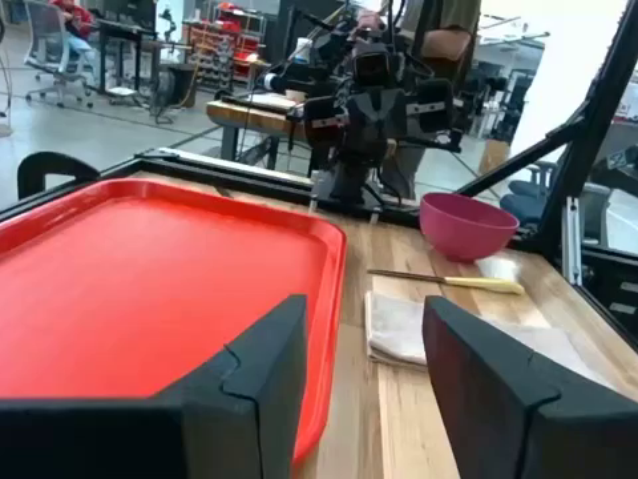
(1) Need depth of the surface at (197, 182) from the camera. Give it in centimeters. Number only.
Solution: 76.3
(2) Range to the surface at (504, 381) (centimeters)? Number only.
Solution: 6.5
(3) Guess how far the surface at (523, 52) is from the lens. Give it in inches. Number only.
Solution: 160.7
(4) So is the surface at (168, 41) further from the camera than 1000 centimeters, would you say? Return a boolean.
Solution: false
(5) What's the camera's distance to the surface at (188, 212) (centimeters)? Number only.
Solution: 63.3
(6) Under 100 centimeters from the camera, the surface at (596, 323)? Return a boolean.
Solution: true
